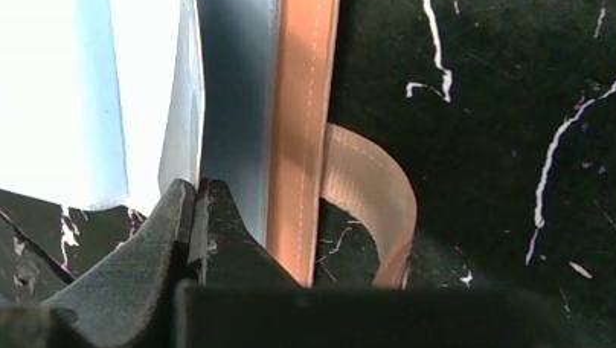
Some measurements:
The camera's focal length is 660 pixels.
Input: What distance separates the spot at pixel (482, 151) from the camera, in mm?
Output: About 143 millimetres
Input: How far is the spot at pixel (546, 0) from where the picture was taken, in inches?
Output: About 4.8 inches
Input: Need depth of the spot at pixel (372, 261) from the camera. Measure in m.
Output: About 0.175 metres
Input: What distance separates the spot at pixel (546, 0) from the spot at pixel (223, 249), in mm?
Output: About 74 millimetres
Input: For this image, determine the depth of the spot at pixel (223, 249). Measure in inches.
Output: About 3.9 inches
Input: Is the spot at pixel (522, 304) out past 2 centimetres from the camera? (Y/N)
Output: Y
